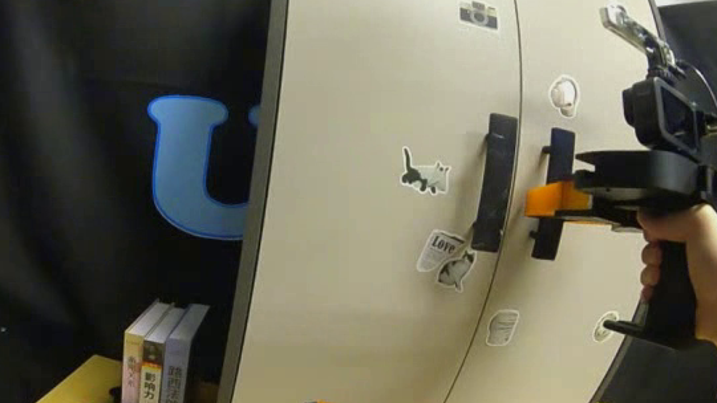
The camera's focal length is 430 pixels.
Tell me the distance from the viewpoint to the pale shoe cabinet @ [373, 288]. Measure in inches. Answer: Depth: 17.3 in.
I want to know how far the spot at pixel [56, 273] is from the camera. Measure in inches. Answer: 28.3 in, roughly.
Give me the range from the camera to the spot at pixel [179, 163]. Measure in inches. Answer: Close to 29.8 in.
Could you estimate how far the spot at pixel [299, 19] is from the camera in inches? Answer: Maybe 15.8 in.
Between the spot at pixel [191, 237] and the pale shoe cabinet @ [373, 288], what's the distance in inches? Answer: Best guess: 19.1 in.
Which has the lower depth value, the spot at pixel [397, 320] or the spot at pixel [191, 237]? Answer: Looks like the spot at pixel [397, 320].
So which is further, the spot at pixel [282, 255] or the spot at pixel [23, 361]? Answer: I'd go with the spot at pixel [23, 361].
